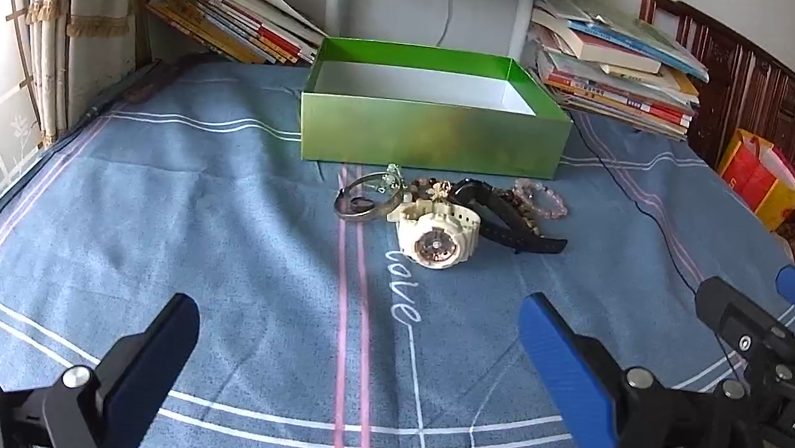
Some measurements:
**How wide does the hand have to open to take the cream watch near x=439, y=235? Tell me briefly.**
A gripper closing on the cream watch near x=439, y=235 needs an opening of about 6.0 centimetres.

